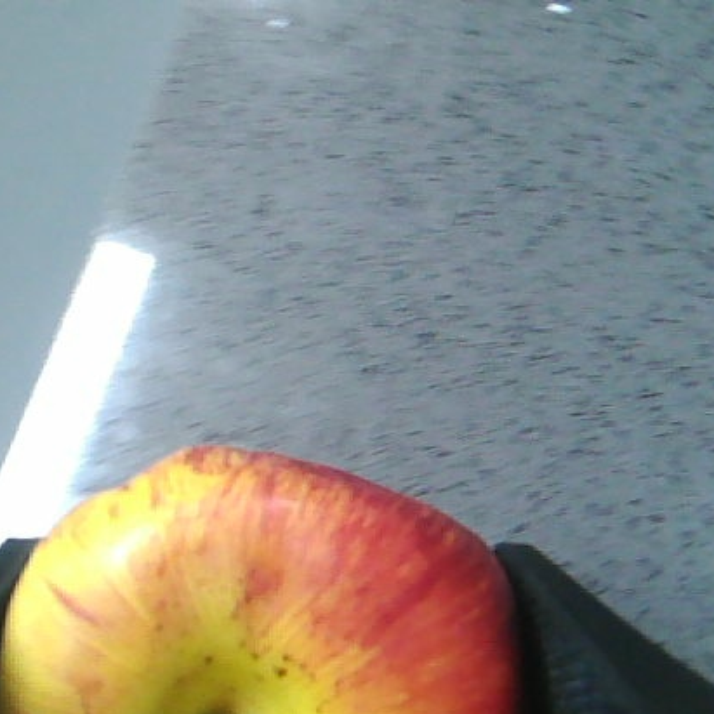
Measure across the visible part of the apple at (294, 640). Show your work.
True span ≈ 5.7 cm
Opposite edges: (4, 640), (515, 640)
Apparent span = 515 − 4 = 511 px
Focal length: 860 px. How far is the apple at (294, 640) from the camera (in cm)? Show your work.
Depth = focal length × true span / apparent span = 860 × 5.7 / 511 = 9.6 cm
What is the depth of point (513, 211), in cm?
27.9
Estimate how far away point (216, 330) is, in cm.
27.9
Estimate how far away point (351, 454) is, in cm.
26.2
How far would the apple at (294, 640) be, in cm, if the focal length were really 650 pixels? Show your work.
Depth = focal length × true span / apparent span = 650 × 5.7 / 511 = 7.3 cm
